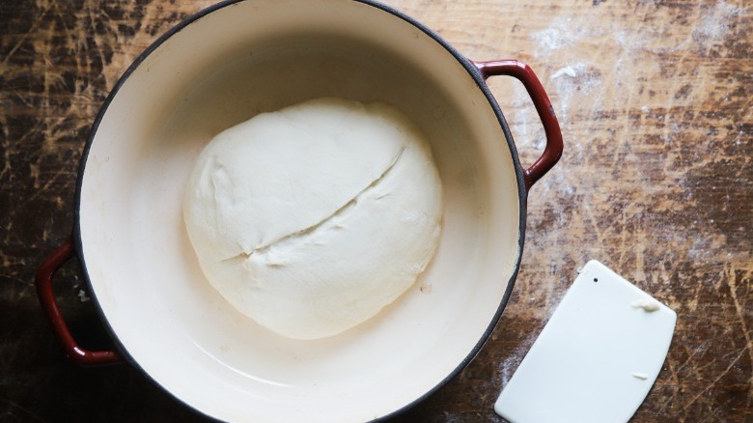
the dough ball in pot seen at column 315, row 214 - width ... 17.0 cm
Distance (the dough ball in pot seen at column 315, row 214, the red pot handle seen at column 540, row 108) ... 16.3 cm
